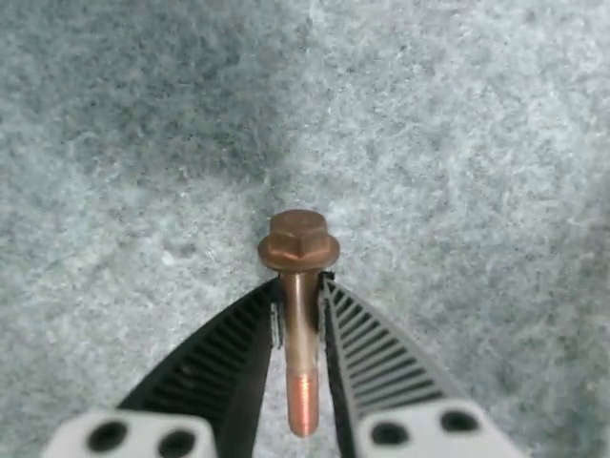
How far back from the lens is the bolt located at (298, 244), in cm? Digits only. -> 11.1
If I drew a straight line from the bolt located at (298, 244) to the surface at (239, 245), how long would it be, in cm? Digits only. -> 5.9
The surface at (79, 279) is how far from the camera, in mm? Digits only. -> 156
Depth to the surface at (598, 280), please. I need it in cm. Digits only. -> 19.0
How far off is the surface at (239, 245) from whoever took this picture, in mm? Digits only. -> 164
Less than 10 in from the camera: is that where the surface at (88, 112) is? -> Yes
